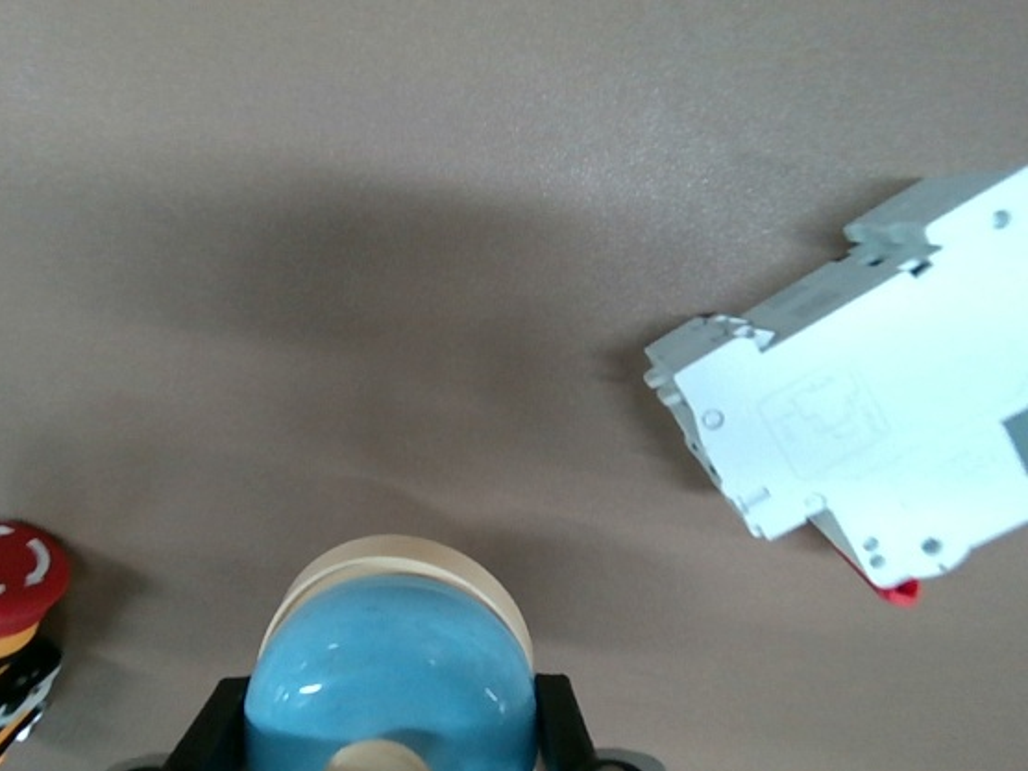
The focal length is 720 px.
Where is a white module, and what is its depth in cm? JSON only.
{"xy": [856, 407], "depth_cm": 14.1}
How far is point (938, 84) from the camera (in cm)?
15.3
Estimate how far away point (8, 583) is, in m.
0.186
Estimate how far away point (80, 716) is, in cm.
22.4
